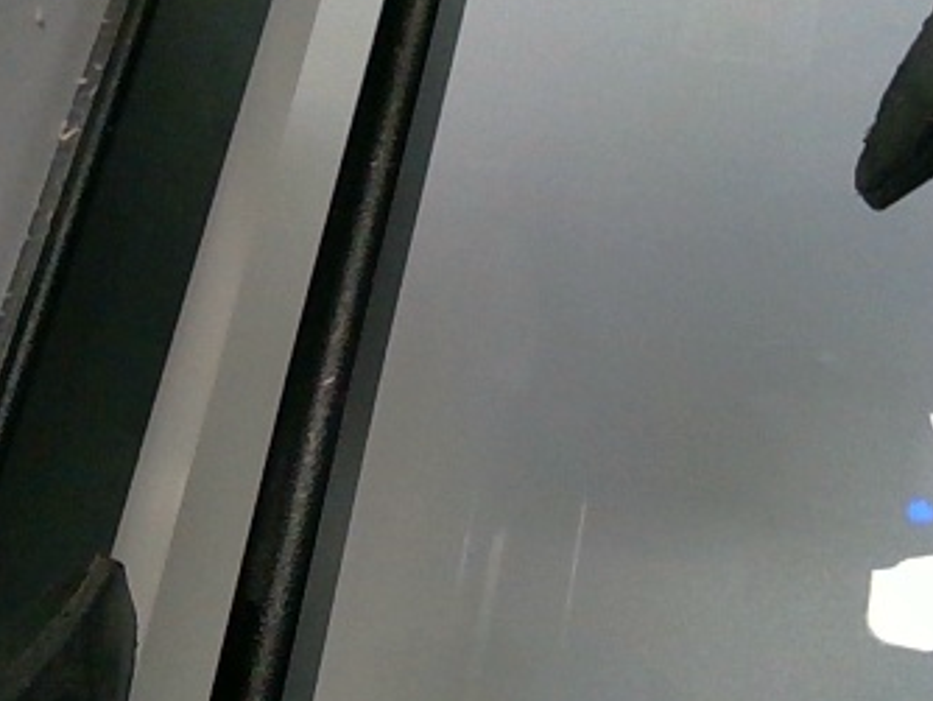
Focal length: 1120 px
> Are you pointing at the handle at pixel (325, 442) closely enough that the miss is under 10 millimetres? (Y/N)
N
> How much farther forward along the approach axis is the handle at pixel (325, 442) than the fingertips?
14 millimetres
